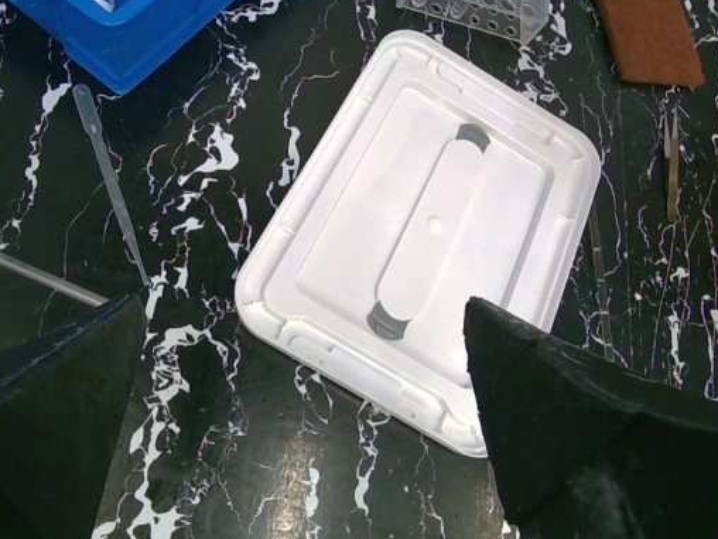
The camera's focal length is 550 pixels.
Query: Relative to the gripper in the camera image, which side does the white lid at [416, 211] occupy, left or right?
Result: right
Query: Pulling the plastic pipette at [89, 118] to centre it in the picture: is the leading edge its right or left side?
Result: right
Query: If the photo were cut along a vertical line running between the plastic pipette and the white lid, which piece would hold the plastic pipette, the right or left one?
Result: left
